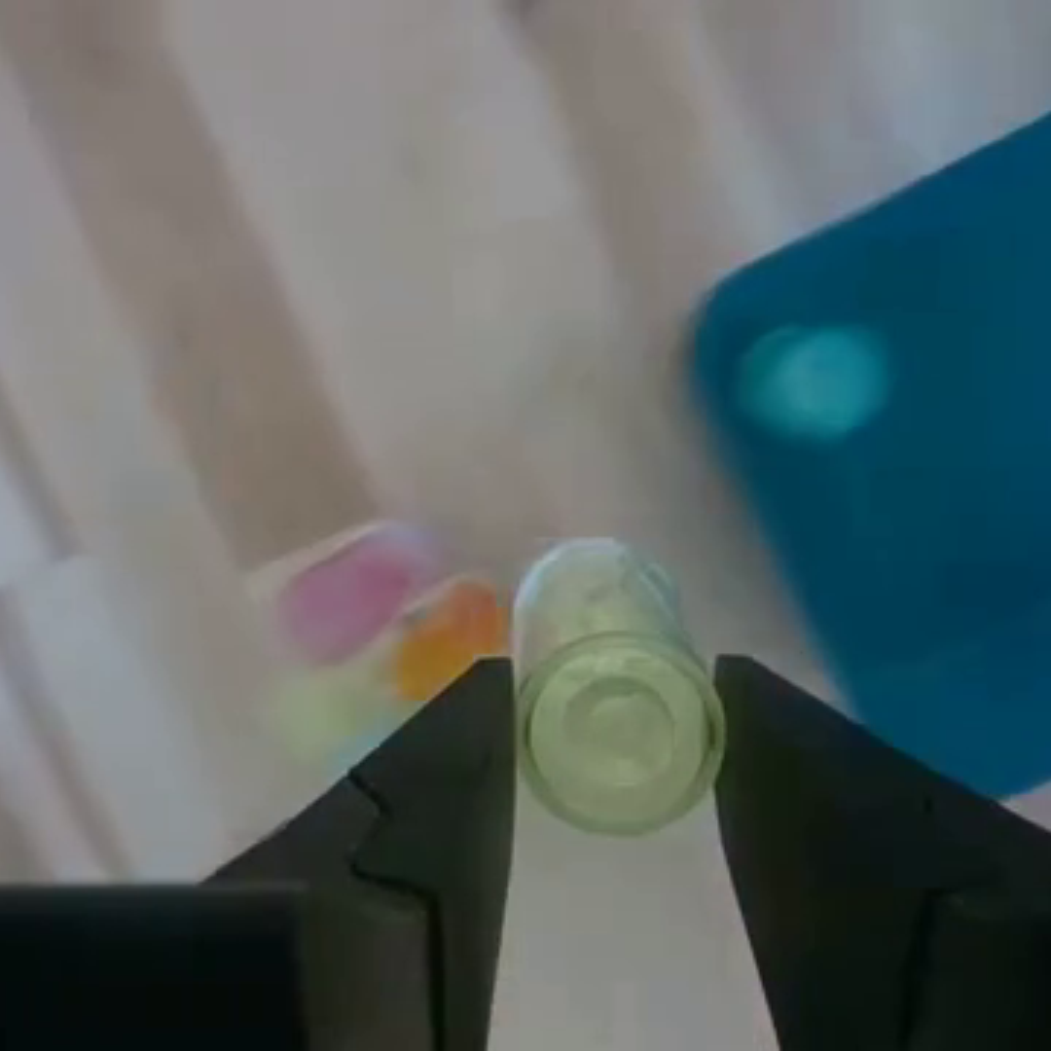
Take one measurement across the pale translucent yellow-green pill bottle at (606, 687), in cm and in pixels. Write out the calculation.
Physical size ≈ 2.0 cm
Edge pixels: (519, 694), (711, 680)
Apparent size = √((711 − 519)² + (694 − 680)²) = 193 px
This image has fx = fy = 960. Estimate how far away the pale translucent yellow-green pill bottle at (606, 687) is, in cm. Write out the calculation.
Depth = focal length × physical size / apparent size = 960 × 2.0 / 193 = 9.9 cm
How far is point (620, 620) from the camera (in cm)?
10.6
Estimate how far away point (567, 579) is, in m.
0.133
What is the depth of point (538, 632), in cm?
11.5
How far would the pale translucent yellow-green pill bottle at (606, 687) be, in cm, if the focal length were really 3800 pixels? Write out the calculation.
Depth = focal length × physical size / apparent size = 3800 × 2.0 / 193 = 39.4 cm
